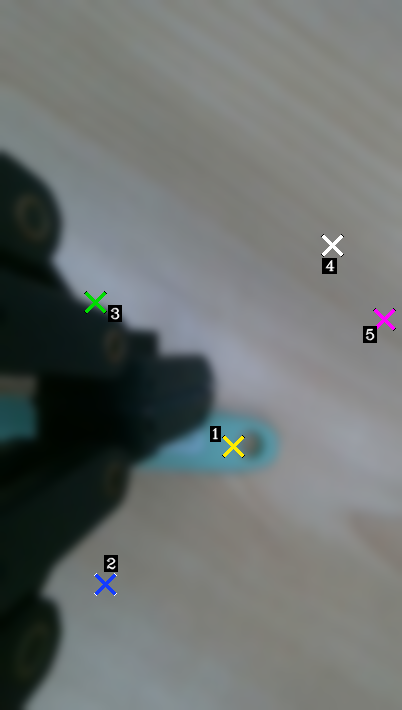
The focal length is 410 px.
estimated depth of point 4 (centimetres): 13
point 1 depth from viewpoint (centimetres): 12
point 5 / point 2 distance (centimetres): 11
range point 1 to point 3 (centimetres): 6
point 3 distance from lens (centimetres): 12
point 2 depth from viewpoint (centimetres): 11
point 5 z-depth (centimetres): 13
